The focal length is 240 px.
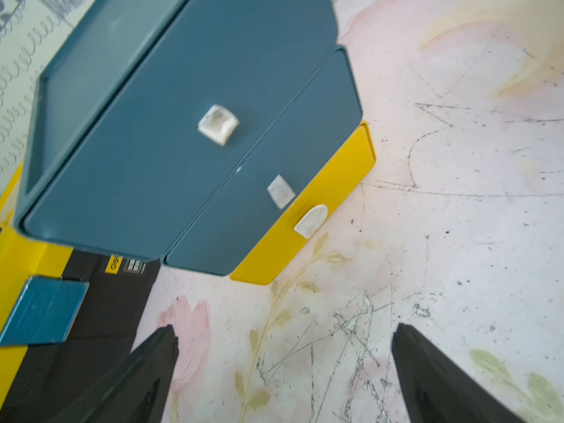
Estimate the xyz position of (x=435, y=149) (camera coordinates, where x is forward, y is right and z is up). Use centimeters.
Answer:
(24.7, 16.2, 6.2)

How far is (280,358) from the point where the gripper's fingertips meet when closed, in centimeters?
18.8

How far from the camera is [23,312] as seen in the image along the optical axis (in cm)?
25.5

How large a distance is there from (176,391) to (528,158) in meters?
0.448

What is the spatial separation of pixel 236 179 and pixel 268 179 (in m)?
0.028

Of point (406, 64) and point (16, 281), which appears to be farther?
point (406, 64)

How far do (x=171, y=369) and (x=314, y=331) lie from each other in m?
0.180

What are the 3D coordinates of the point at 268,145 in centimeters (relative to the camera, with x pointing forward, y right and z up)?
(16.2, -0.9, 4.3)

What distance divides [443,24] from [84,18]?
0.394 m

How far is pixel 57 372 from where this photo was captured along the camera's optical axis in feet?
0.953

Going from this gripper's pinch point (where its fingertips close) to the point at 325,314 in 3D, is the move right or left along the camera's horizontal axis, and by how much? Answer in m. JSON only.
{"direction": "right", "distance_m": 0.044}

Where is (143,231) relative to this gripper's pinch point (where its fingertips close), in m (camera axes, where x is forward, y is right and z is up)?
(0.048, -0.084, 0.037)

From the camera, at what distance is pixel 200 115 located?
0.405 ft

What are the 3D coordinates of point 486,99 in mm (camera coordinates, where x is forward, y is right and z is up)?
(238, 210, 108)

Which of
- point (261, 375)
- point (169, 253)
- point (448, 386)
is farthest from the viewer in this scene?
point (261, 375)

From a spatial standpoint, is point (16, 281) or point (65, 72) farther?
point (16, 281)

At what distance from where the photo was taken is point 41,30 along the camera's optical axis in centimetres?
33.1

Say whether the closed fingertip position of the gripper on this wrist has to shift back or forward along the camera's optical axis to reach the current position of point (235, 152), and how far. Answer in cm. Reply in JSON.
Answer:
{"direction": "forward", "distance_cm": 5.3}

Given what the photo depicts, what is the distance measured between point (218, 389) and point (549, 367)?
0.298 metres

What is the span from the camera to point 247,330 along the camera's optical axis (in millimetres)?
288

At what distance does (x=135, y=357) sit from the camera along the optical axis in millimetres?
77

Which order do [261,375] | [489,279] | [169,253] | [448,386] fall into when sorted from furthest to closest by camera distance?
1. [261,375]
2. [489,279]
3. [169,253]
4. [448,386]

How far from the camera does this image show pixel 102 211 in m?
0.123

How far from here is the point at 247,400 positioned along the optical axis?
260mm

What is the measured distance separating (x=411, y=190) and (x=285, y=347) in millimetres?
204

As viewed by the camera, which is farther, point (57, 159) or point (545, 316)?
point (545, 316)

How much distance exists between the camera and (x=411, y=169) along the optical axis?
0.828 feet
